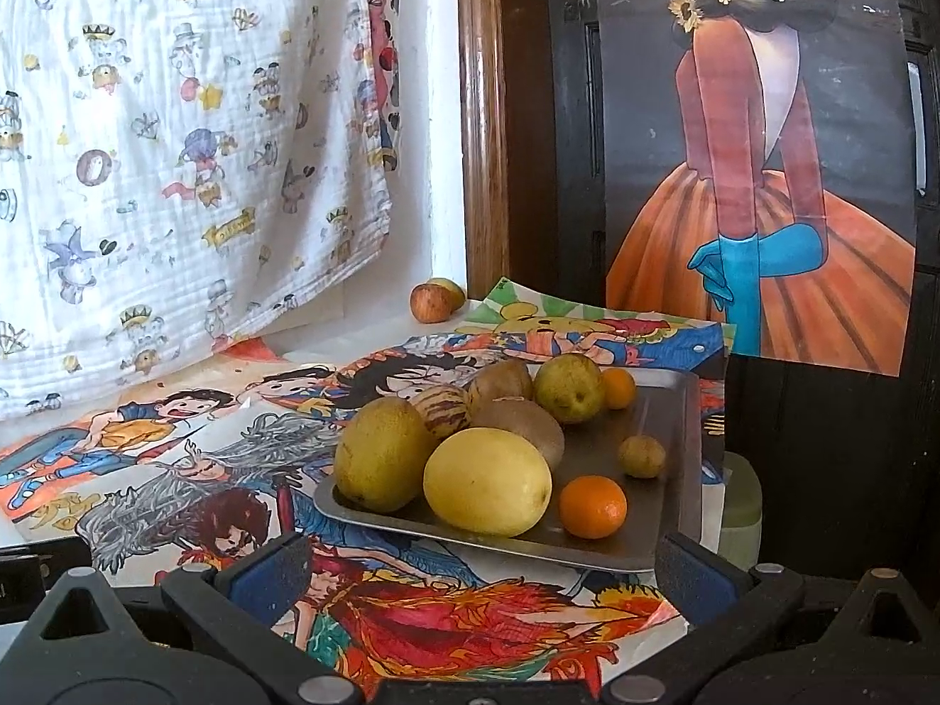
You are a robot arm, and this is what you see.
Pushing the yellow lemon to the metal tray at (669, 410) moves it, in depth from the camera, farther
In the frame, the metal tray at (669, 410) relative to the green-yellow fruit at (382, 454) is on the right.
The yellow lemon, compared to the girl, appears on the left side in the image.
The side of the image the metal tray at (669, 410) must move toward to reach the small apple is the left.
Compared with the yellow lemon, the small apple is, in distance from the camera, farther.
